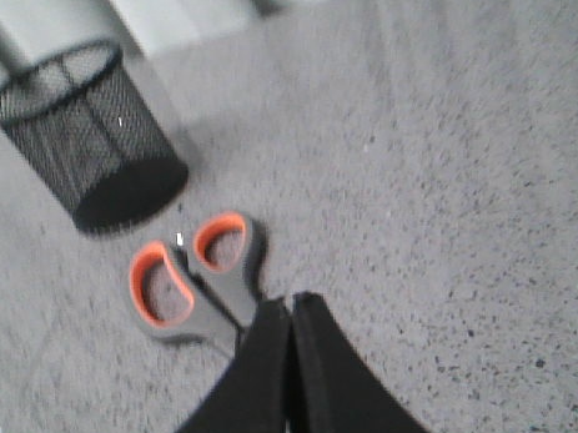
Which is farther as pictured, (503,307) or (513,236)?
(513,236)

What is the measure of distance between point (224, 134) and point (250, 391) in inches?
14.29

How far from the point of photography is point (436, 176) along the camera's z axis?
0.311 metres

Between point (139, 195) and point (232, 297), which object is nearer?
point (232, 297)

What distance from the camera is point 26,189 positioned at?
0.487 metres

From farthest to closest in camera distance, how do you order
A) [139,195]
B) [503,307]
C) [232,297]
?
[139,195], [232,297], [503,307]

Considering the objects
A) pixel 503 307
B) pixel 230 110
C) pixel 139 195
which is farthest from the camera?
pixel 230 110

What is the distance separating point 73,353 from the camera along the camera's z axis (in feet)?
1.040

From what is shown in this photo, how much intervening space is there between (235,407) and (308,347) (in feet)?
0.058

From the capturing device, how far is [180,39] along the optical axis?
0.606m

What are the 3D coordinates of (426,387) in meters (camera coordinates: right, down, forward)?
(0.050, 0.062, 0.228)

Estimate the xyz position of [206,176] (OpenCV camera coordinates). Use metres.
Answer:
(-0.054, -0.026, 0.398)

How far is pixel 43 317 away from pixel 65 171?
0.084 metres

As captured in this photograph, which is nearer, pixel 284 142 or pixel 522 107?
pixel 522 107

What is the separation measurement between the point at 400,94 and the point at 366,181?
84 millimetres

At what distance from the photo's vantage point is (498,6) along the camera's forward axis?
0.419 m

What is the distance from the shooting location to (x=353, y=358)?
0.089m

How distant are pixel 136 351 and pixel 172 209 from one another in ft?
0.355

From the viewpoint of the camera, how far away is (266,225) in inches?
13.22

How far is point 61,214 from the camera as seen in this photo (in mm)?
434

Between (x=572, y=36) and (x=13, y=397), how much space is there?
363 millimetres

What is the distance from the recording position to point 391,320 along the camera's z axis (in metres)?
0.256

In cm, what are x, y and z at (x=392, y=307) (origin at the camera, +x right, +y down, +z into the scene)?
(4.4, 3.8, 26.0)
